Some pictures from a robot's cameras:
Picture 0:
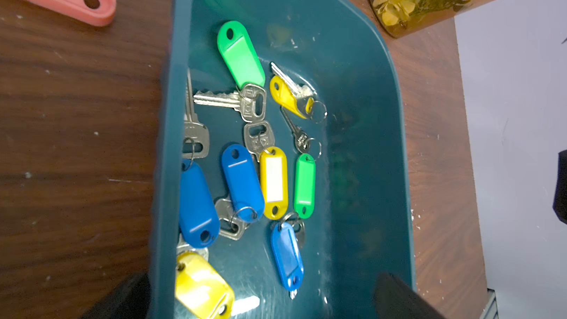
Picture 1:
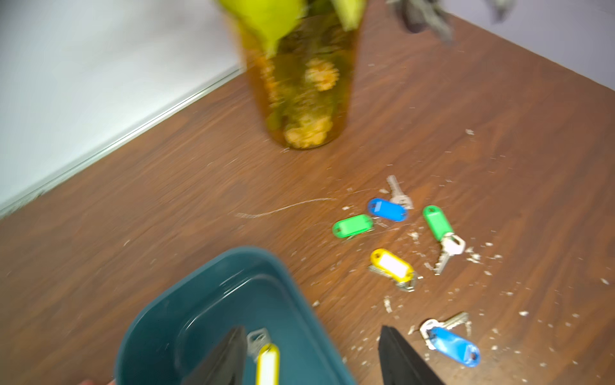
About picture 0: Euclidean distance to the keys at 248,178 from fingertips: 6.8 cm
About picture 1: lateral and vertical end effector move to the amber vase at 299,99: Left: 1.0 cm, up: 7.9 cm
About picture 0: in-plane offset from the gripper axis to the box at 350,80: Right: 7.4 cm, up: 4.5 cm
